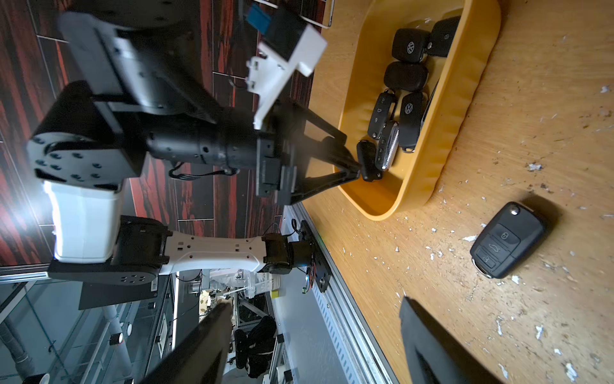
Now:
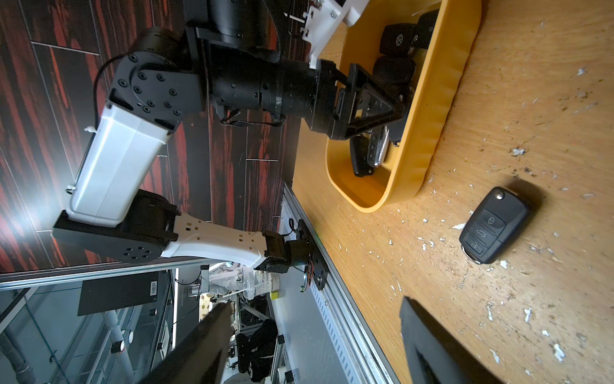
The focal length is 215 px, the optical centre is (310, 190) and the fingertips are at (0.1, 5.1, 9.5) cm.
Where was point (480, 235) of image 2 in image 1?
[492, 249]
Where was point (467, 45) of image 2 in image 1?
[484, 55]
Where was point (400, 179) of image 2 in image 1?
[411, 189]
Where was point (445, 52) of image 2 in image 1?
[461, 62]
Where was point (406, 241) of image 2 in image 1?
[413, 250]
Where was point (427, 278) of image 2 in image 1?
[434, 288]
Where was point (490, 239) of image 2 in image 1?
[503, 254]
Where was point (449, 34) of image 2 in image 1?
[468, 45]
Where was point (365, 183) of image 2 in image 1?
[373, 190]
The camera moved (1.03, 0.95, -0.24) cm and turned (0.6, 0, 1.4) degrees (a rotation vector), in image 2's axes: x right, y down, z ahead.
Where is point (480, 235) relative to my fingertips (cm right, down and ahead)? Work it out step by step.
Same point in image 1: (492, 249)
Lens distortion: small
Without the rotation = (492, 249) rotated by (-0.6, 0, -1.4) degrees = (494, 247)
Disparity in x = 494 - 480 = 14 px
Pixels from centre = 494 - 310 = 184 px
Depth = (focal length · move right - pixels from centre · move ahead) / disparity = (215 · 1.03 - 184 · (-0.24)) / 14 = (221.45 - (-44.16)) / 14 = 265.61 / 14 = 19.0 cm
Right of the camera ≈ 15.1 cm
Down from the camera ≈ 3.7 cm
Offset = (right, down, depth) - fingertips = (15.1, 3.7, 19.0) - (0.1, 5.1, 9.5) = (15.0, -1.4, 9.5) cm
Is that point where the fingertips would close? no
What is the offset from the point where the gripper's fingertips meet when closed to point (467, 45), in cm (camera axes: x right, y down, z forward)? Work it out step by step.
Same point in image 1: (484, 55)
Lens distortion: small
Without the rotation = (484, 55) rotated by (-0.6, 0, -1.4) degrees = (480, 54)
Disparity in x = 480 - 467 = 13 px
Pixels from centre = 480 - 310 = 170 px
Depth = (focal length · move right - pixels from centre · move ahead) / disparity = (215 · 1.03 - 170 · (-0.24)) / 13 = (221.45 - (-40.8)) / 13 = 262.25 / 13 = 20.2 cm
Right of the camera ≈ 14.8 cm
Down from the camera ≈ -12.7 cm
Offset = (right, down, depth) - fingertips = (14.8, -12.7, 20.2) - (0.1, 5.1, 9.5) = (14.7, -17.8, 10.7) cm
Is that point where the fingertips would close? no
